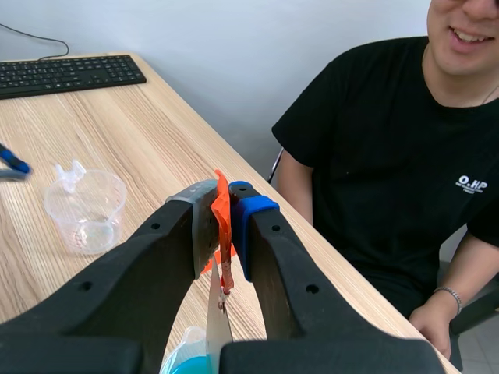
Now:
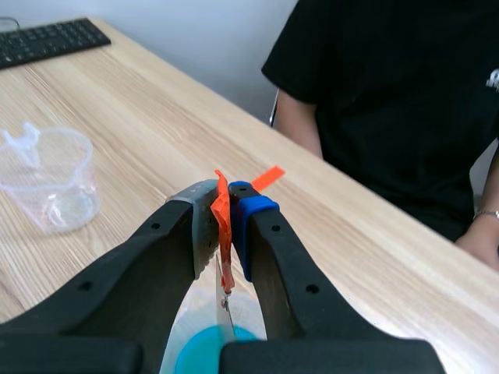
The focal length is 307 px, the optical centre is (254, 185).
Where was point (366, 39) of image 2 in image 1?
[363, 128]
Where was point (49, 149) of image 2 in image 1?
[90, 184]
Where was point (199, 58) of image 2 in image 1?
[219, 103]
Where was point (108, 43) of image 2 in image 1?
[144, 81]
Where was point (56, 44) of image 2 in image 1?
[100, 77]
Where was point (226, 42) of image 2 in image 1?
[245, 94]
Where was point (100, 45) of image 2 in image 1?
[137, 83]
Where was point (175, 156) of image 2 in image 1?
hidden
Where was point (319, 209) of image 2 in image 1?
hidden
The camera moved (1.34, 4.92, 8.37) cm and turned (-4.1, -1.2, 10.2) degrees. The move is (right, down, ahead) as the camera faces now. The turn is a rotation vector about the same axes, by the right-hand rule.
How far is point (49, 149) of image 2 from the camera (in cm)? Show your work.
Match in image 1: (90, 184)
Lens distortion: small
Corrected for the turn = (90, 184) rotated by (4.1, 1.2, -10.2) degrees = (99, 190)
Shift in x = 99 - 49 = 50 px
Pixels from centre = 99 - 254 = -155 px
Depth = (focal length · move right - pixels from centre · move ahead) / shift = (307 · 1.34 - (-155) · 8.37) / 50 = (411.38 - (-1297.35)) / 50 = 1708.73 / 50 = 34.2 cm
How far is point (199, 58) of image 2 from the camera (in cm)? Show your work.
Match in image 1: (219, 103)
Lens distortion: small
Corrected for the turn = (219, 103) rotated by (4.1, 1.2, -10.2) degrees = (209, 86)
Shift in y = 86 - 58 = 28 px
Pixels from centre = 86 - 185 = -99 px
Depth = (focal length · move down - pixels from centre · move ahead) / shift = (307 · 4.92 - (-99) · 8.37) / 28 = (1510.44 - (-828.63)) / 28 = 2339.07 / 28 = 83.5 cm
